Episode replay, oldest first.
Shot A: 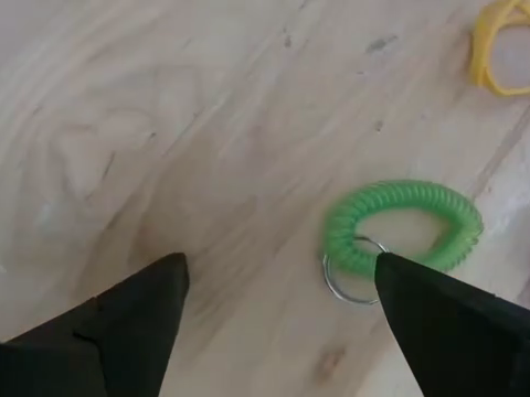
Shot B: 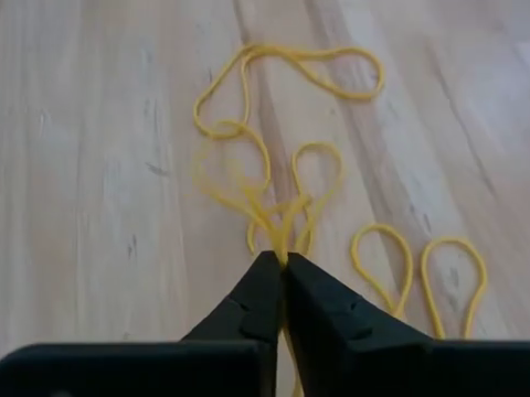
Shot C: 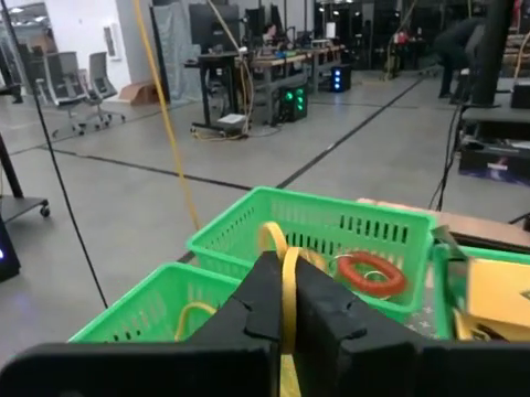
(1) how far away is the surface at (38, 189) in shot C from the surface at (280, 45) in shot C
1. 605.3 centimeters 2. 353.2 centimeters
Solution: 2
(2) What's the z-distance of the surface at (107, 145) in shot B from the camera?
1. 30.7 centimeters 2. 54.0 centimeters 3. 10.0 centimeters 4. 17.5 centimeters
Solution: 4
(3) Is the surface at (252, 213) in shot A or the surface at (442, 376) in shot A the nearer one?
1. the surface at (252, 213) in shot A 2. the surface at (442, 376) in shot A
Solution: 2
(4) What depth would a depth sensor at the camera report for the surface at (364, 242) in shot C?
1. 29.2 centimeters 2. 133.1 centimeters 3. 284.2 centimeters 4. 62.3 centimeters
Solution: 1
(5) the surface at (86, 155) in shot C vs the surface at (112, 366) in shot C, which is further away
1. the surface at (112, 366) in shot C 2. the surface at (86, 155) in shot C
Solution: 2
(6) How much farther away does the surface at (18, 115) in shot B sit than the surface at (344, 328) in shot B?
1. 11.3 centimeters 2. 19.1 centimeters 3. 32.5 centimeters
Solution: 1
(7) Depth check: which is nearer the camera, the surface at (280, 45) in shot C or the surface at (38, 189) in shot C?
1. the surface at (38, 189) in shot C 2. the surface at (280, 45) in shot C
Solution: 1
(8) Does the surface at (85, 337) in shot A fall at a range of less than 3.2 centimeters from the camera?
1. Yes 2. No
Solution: 2
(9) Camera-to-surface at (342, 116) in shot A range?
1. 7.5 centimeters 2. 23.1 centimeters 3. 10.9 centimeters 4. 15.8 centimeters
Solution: 3
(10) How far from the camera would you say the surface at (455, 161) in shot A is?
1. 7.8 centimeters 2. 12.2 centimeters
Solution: 2
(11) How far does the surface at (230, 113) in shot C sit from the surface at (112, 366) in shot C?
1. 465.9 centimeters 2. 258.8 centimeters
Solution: 1
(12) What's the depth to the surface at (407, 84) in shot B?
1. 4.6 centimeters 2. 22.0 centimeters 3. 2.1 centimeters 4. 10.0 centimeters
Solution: 2
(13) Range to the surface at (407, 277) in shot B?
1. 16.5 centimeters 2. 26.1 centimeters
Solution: 1
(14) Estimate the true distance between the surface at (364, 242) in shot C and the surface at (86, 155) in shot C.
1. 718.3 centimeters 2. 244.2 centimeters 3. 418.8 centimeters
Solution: 3
